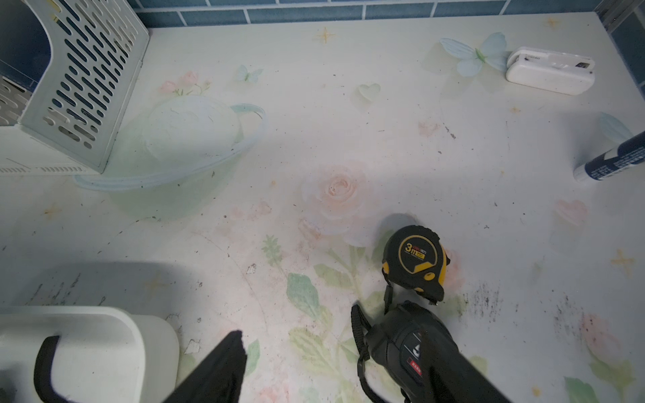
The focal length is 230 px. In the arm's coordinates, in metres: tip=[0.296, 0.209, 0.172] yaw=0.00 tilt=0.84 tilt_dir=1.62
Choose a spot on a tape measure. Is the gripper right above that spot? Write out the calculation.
Tape measure: at (415, 259)
Spot straight below the gripper: (335, 317)
Offset right in the picture ~ 0.082 m
Offset up in the picture ~ 0.053 m
Picture right, in the arm's axes = (cos(yaw), sin(yaw)) = (cos(0.00), sin(0.00)) = (1.000, 0.000)
Picture up, in the arm's axes = (-sin(yaw), cos(yaw)) = (0.000, 1.000)
Move = offset right * picture right + offset up * picture up = 0.082 * (1.000, 0.000) + 0.053 * (0.000, 1.000) = (0.082, 0.053) m
Target = tip + move = (0.296, 0.209) + (0.082, 0.053) = (0.378, 0.262) m
Distance to move = sqrt(0.082**2 + 0.053**2) = 0.098 m
Lined up (within 0.02 m)? 0.098 >= 0.02, so no
